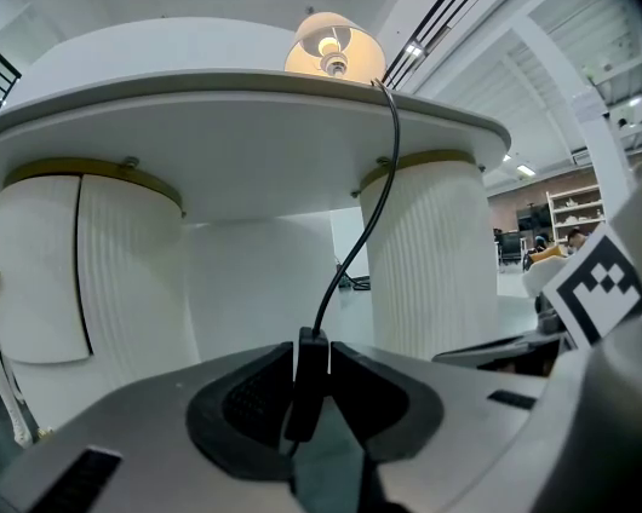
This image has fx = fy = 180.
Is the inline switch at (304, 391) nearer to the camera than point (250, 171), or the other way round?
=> The inline switch at (304, 391).
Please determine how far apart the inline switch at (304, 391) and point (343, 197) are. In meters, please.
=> 0.48 m.
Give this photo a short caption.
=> Robot gripper beneath a white ribbed table
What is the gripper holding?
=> It is holding a black piece attached to a black cable.
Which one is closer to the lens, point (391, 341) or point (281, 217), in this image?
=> Point (391, 341).
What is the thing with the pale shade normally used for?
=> It is normally used to light up a room or desk.
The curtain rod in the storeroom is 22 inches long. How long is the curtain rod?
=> 22 inches
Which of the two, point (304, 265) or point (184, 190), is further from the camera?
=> Point (304, 265).
